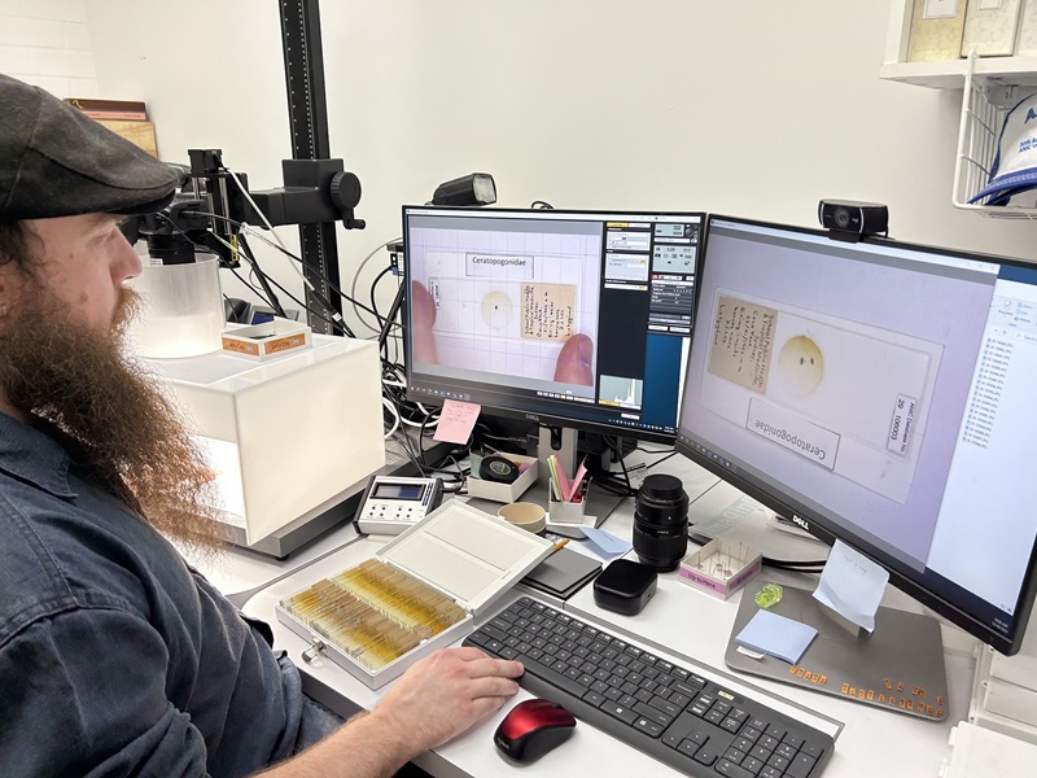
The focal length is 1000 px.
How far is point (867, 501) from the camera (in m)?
1.03
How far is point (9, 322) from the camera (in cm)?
86.8
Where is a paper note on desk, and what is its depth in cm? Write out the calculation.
Pixel: (852, 585)
Opposite edges: (832, 545), (873, 630)
Size in pixels = sqrt((873 - 832)^2 + (630 - 545)^2) = 94 px
Actual size: about 10.1 cm
Distance = focal length * actual size / size in pixels = 1000 * 10.1 / 94 = 107.4 cm
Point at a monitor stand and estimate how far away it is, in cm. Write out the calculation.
Pixel: (856, 659)
Opposite edges: (734, 628), (946, 680)
Size in pixels = sqrt((946 - 734)^2 + (680 - 628)^2) = 218 px
Actual size: about 23.1 cm
Distance = focal length * actual size / size in pixels = 1000 * 23.1 / 218 = 106.0 cm
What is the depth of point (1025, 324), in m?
0.88
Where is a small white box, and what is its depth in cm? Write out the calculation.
Pixel: (443, 569)
Opposite edges: (322, 650), (524, 530)
Size in pixels = sqrt((524 - 322)^2 + (650 - 530)^2) = 235 px
Actual size: about 28.8 cm
Distance = focal length * actual size / size in pixels = 1000 * 28.8 / 235 = 122.6 cm
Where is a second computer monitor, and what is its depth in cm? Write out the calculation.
Pixel: (551, 313)
Opposite edges: (408, 292), (688, 333)
Size in pixels = sqrt((688 - 408)^2 + (333 - 292)^2) = 283 px
Actual size: about 38.1 cm
Distance = focal length * actual size / size in pixels = 1000 * 38.1 / 283 = 134.6 cm
